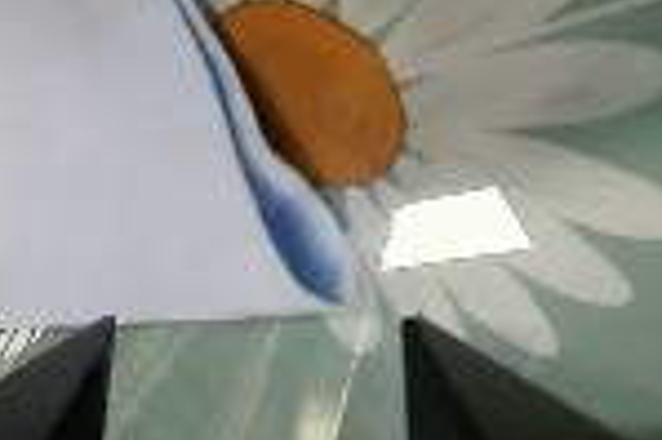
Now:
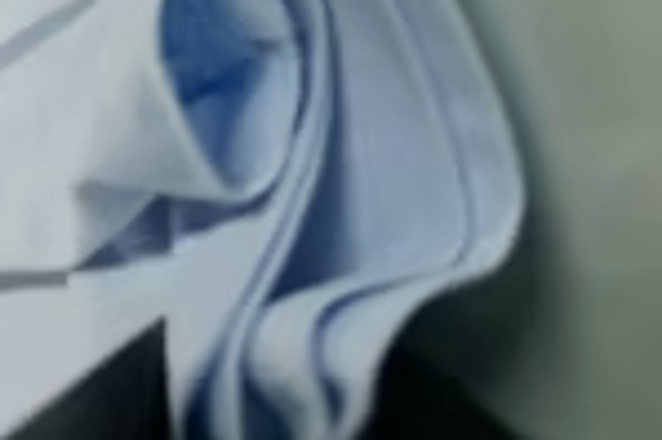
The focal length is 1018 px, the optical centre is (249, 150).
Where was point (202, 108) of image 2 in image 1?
out of view
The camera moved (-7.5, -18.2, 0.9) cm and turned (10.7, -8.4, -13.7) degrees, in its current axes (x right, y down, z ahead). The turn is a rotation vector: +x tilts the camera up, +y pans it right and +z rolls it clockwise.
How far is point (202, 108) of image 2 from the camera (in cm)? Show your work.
In image 1: out of view, so can't triangulate
Estimated depth ~ 17.4 cm
